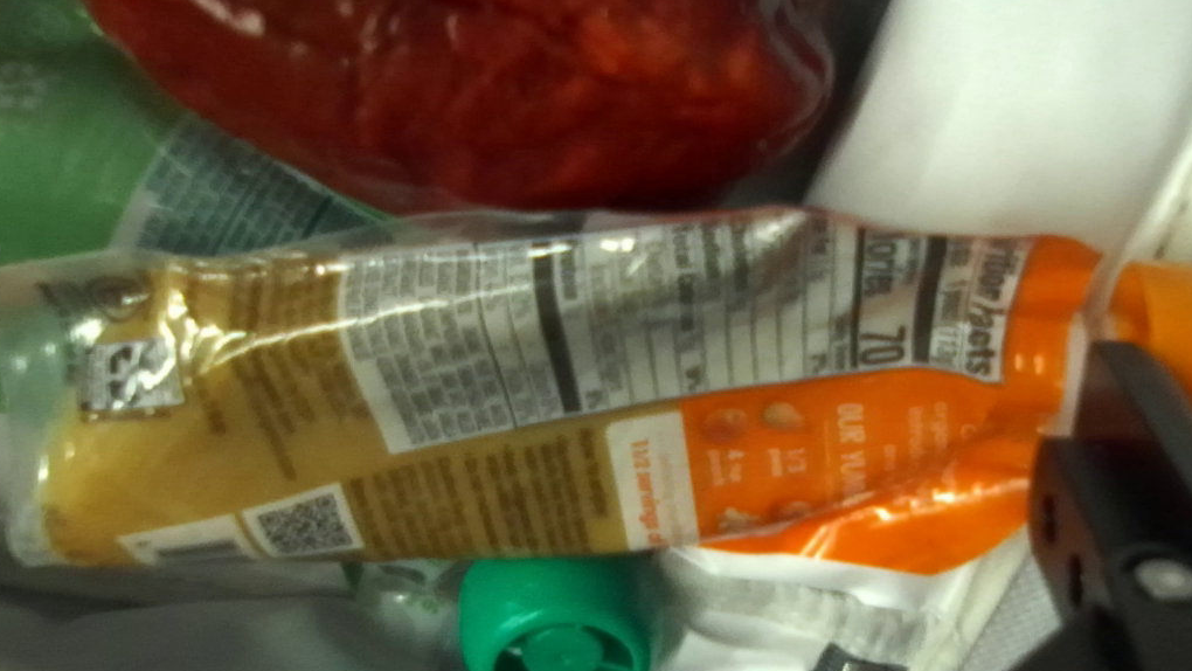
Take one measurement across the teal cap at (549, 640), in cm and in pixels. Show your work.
True size ≈ 2.9 cm
Edge pixels: (460, 643), (648, 638)
Apparent size = √((648 - 460)² + (643 - 638)²) = 188 px
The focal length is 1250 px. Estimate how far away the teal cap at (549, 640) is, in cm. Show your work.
Depth = focal length × true size / apparent size = 1250 × 2.9 / 188 = 19.3 cm
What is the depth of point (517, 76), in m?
0.135
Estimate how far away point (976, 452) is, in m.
0.175
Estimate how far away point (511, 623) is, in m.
0.188
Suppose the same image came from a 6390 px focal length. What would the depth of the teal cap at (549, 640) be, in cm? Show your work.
Depth = focal length × true size / apparent size = 6390 × 2.9 / 188 = 98.6 cm
